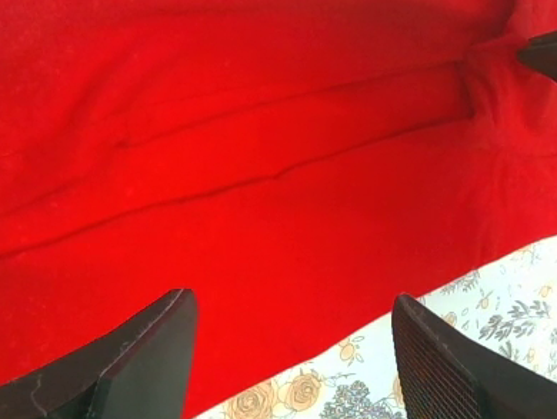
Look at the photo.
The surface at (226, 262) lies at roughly 324 mm from the camera.
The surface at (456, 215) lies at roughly 420 mm from the camera.
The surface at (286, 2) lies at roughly 324 mm from the camera.
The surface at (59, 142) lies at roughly 268 mm from the camera.
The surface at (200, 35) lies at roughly 299 mm from the camera.
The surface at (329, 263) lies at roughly 364 mm from the camera.
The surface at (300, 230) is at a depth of 349 mm.
